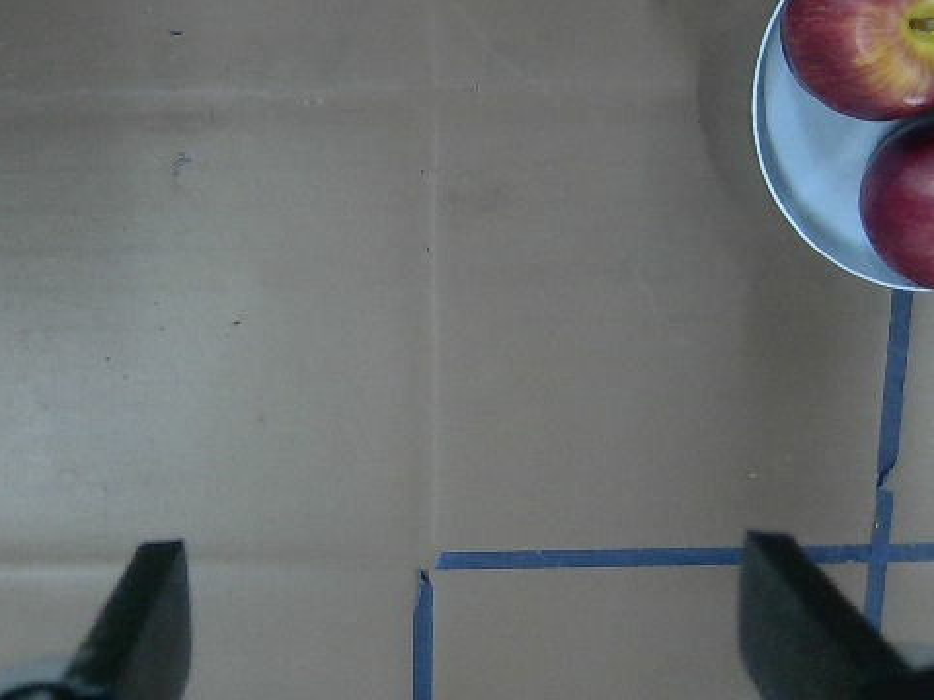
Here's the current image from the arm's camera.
Which side edge, left or right, would the plate at 814,149 leave the frame through if it took the longest horizontal path out?
Answer: left
Would turning the camera right swing it toward or away from the apple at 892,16?
Answer: toward
If the hand sits mid-frame, which side of it, right or left, has less room to spare because of the apple?
Answer: right
Gust hitting the plate at 814,149 on its outward-facing side: would it move right or left in the photo?
Answer: left
